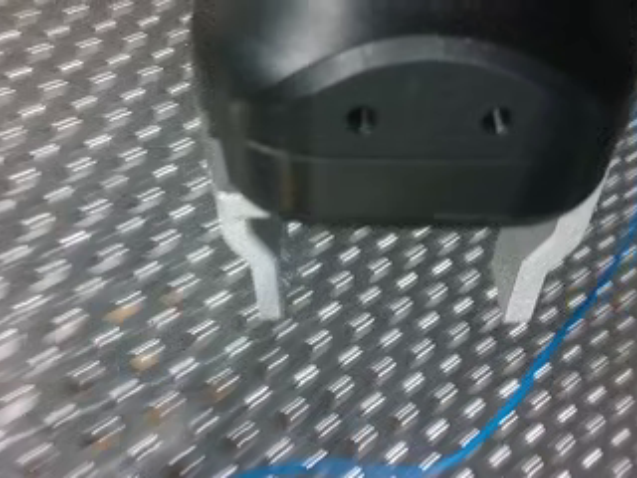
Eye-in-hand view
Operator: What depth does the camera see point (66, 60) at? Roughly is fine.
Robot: 10 inches.
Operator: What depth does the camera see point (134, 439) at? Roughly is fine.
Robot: 8 inches.
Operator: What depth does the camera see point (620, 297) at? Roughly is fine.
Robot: 11 inches.
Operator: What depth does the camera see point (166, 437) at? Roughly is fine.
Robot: 8 inches.
